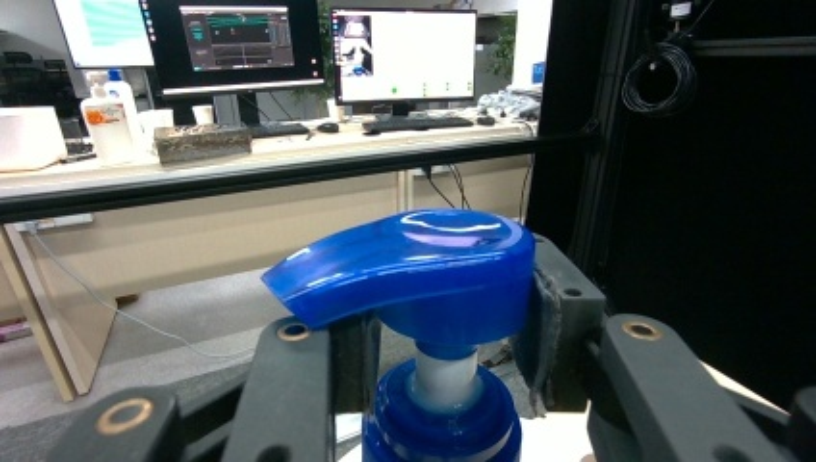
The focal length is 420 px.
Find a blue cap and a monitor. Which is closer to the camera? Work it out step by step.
Blue cap: at (432, 266), depth ≈ 7.4 cm
Monitor: at (403, 52), depth ≈ 167.8 cm
Comparison: 7.4 < 167.8
Closer: blue cap
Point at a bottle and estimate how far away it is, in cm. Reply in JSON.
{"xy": [102, 110], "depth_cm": 111.3}
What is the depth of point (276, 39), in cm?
158.2
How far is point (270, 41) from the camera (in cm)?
157.4
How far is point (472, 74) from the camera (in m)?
1.802
